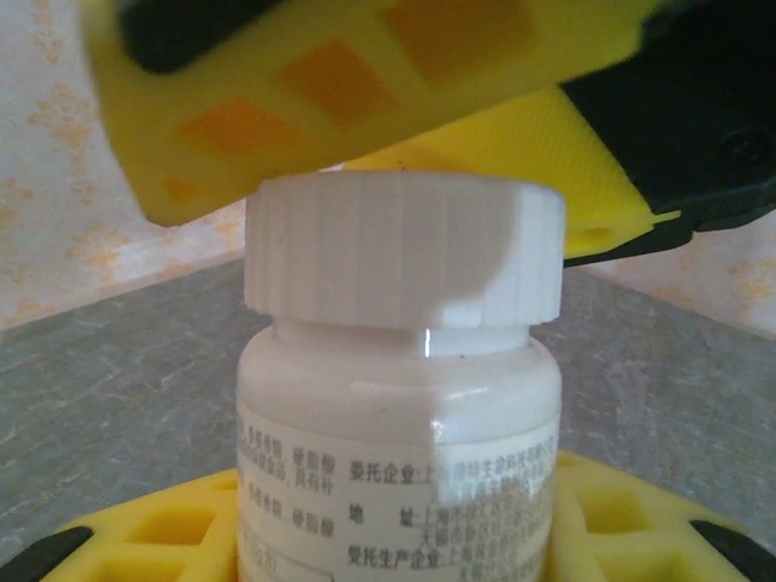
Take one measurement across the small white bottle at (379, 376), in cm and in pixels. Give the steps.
True size ≈ 4.1 cm
Opposite edges: (238, 375), (560, 379)
Size in pixels = √((560 - 238)² + (379 - 375)²) = 322 px
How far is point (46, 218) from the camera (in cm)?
43.7
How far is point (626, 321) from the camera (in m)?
0.493
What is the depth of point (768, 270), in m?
0.521
